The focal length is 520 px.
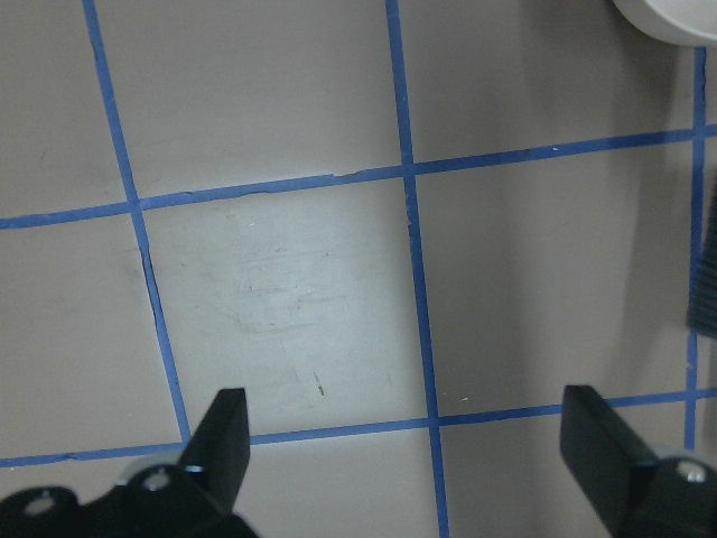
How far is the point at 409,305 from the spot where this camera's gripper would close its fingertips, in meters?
0.312

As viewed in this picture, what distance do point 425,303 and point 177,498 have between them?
1.266 ft

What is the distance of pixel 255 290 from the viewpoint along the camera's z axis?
0.469m

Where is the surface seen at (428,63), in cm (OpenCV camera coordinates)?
(4.9, -16.4, 42.2)

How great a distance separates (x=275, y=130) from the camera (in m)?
0.436

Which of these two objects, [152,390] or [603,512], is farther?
[152,390]

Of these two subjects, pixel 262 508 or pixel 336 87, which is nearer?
pixel 336 87

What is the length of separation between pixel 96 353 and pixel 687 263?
0.538 meters

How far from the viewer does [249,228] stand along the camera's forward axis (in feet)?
1.496

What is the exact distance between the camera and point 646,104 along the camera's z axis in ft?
1.398

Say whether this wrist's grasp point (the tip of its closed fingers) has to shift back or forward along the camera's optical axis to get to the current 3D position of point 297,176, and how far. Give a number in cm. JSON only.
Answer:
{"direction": "forward", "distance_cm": 28.6}

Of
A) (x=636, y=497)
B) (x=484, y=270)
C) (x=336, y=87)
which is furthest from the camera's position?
(x=484, y=270)

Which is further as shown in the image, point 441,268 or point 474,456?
point 474,456

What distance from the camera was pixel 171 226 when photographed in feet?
1.499

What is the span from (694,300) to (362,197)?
12.08 inches

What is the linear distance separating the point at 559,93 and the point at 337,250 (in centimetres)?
22.4

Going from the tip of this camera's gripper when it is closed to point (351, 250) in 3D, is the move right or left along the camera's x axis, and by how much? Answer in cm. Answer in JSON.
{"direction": "left", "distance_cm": 2.6}

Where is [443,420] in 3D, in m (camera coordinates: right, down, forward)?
(0.071, 0.145, 0.496)

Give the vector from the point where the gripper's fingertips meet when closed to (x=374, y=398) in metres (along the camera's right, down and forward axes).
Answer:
(-0.005, 0.084, 0.333)

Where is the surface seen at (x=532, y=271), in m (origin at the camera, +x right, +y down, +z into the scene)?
(0.145, 0.004, 0.461)

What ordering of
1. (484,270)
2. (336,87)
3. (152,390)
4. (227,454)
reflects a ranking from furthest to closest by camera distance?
(152,390) > (484,270) > (336,87) > (227,454)

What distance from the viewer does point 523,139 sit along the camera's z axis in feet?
1.425

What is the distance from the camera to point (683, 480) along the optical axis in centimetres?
9.5

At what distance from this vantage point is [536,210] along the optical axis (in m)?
0.448

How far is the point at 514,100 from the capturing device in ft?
1.402

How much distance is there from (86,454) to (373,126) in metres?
0.418

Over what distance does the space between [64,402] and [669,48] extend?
2.022ft
